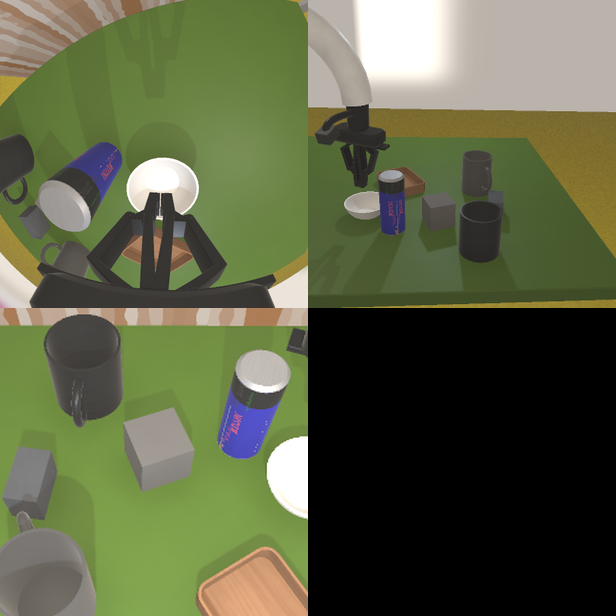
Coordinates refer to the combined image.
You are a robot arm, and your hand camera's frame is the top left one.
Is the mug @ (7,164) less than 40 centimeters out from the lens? Yes.
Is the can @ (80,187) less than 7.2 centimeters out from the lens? No.
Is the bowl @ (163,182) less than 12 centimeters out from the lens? No.
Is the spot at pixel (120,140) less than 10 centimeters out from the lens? No.
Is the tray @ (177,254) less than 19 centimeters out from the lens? No.
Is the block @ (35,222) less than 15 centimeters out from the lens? No.
